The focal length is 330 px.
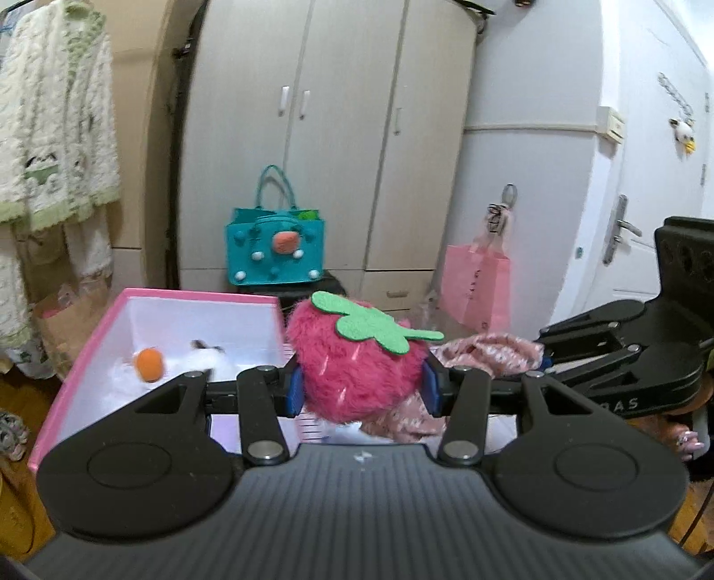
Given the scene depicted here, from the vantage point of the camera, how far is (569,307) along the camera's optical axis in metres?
0.85

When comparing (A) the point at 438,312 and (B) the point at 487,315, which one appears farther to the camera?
(A) the point at 438,312

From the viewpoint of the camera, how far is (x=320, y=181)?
1125mm

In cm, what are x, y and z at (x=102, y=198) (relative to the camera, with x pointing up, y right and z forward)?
(24.2, -81.7, 79.9)

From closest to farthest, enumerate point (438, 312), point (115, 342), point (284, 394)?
point (284, 394) → point (115, 342) → point (438, 312)

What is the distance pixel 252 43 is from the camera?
0.84 m

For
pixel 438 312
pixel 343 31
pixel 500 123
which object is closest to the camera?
pixel 343 31

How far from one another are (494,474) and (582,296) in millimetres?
1037

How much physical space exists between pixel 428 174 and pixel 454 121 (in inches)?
10.22

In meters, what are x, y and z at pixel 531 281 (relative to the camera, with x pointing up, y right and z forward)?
(-0.019, 0.530, 0.933)

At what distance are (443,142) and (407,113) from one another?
198 mm

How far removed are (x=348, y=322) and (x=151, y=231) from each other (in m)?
1.27

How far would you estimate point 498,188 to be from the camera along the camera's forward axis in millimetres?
1102

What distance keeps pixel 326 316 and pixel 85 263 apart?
4.006 ft

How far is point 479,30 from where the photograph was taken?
107.8 cm

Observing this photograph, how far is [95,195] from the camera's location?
779 mm

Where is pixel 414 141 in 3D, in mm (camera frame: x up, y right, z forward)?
(512, 207, 1190)

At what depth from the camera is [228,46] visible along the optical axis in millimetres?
820

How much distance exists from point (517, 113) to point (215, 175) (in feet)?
3.46

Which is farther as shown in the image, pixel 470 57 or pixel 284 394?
pixel 470 57

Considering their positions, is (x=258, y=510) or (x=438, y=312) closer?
(x=258, y=510)

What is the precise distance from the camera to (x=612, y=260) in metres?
0.84

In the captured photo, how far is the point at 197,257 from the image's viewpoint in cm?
105.1
